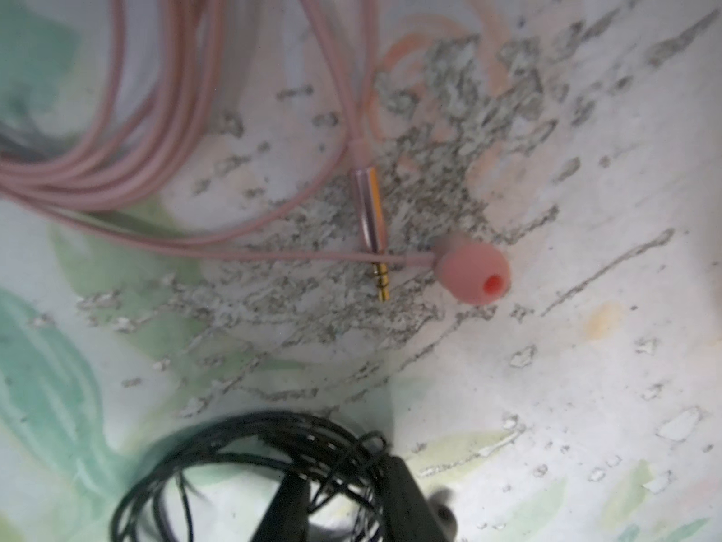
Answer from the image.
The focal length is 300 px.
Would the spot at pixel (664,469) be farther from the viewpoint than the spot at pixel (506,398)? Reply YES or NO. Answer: YES
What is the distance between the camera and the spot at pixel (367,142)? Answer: 63 mm
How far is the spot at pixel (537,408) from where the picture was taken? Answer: 103 mm
